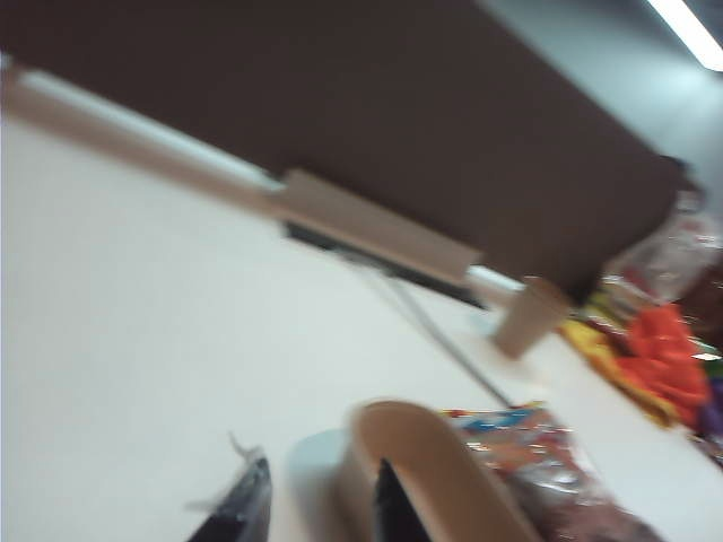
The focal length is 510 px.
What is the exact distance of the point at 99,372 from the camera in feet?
1.026

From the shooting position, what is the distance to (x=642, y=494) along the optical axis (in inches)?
22.67

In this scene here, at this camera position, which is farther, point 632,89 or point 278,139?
point 632,89

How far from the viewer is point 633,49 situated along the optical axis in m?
3.468

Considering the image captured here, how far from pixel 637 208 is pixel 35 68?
92.6 cm

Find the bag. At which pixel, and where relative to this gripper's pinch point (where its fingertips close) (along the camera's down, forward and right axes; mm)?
(542, 452), offset (92, 276, 133)

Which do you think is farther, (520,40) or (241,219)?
(520,40)

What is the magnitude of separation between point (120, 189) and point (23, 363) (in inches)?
10.10

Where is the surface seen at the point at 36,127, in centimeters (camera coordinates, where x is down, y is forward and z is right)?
(-14.5, 51.3, -33.3)

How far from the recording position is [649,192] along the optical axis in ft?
2.982

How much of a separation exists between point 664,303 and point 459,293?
0.412 meters

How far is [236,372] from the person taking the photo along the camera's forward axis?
0.380 meters

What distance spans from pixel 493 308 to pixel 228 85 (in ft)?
1.700

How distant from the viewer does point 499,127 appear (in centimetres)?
74.5

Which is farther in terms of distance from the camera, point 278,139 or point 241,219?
point 278,139

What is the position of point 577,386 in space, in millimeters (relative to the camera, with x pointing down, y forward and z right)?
(167, 753, 302)

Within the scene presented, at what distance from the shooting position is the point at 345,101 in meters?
0.663

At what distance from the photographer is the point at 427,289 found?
74.6 cm
